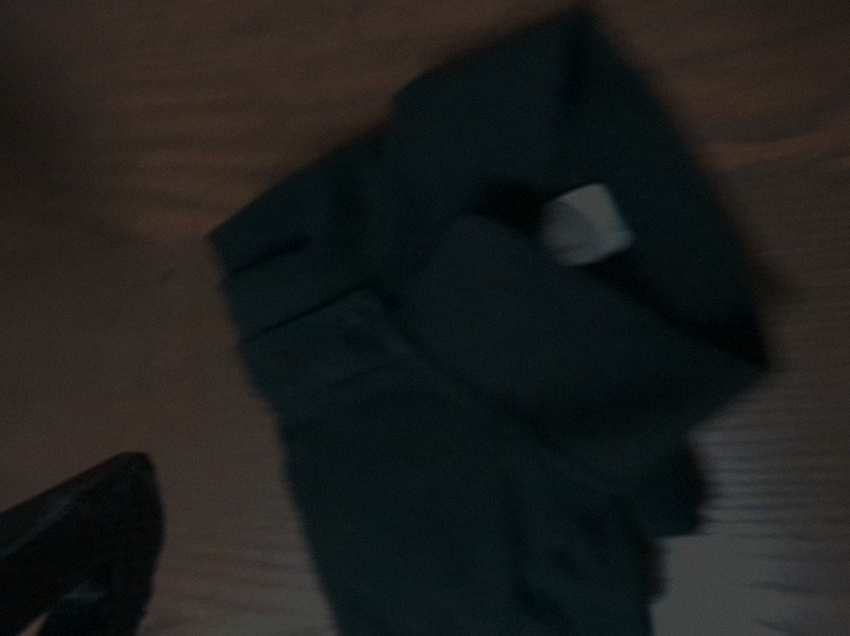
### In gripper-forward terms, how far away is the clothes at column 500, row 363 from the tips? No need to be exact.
0.16 m

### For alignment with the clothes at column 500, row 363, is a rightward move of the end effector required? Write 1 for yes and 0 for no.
0

